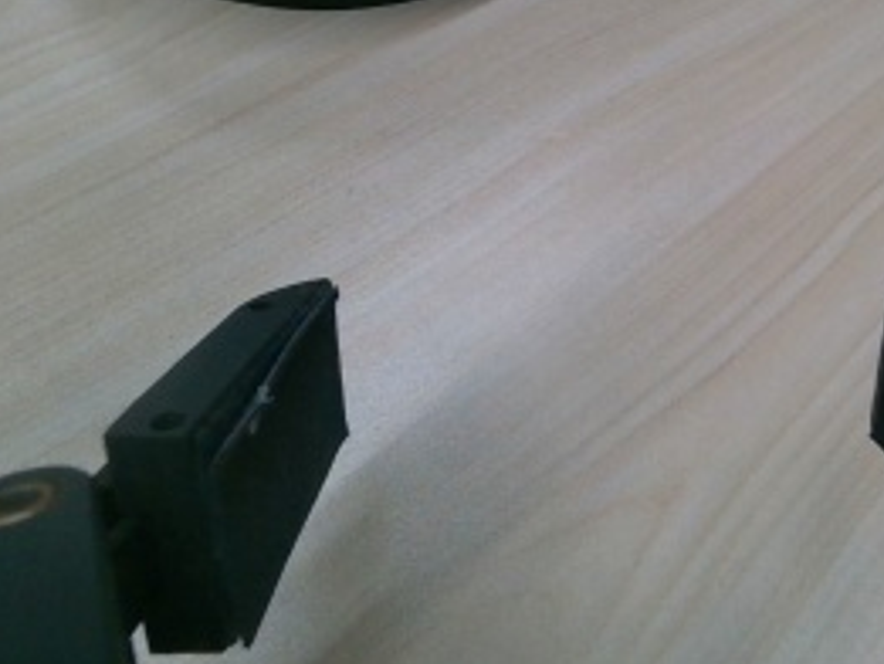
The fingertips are 0.037 metres off the work surface.
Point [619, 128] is 0.000 metres above the work surface.
